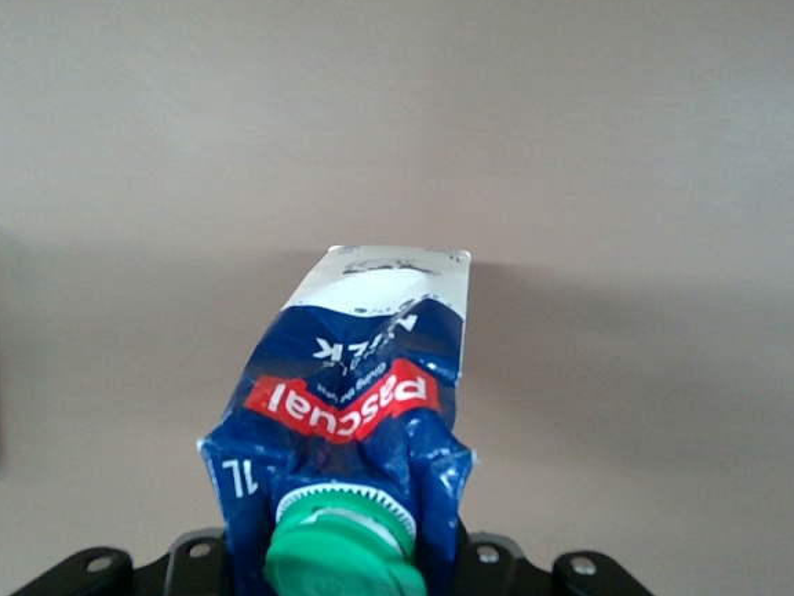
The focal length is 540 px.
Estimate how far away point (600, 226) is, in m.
0.360
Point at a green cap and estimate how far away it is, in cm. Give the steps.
Location: (341, 570)
Edge pixels: (266, 563), (410, 563)
Apparent size = 410 − 266 = 144 px
Real size ≈ 3.0 cm
Distance from the camera = focal length × real size ÷ apparent size = 540 × 3.0 ÷ 144 = 11.2 cm
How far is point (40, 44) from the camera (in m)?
0.371
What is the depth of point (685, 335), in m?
0.370
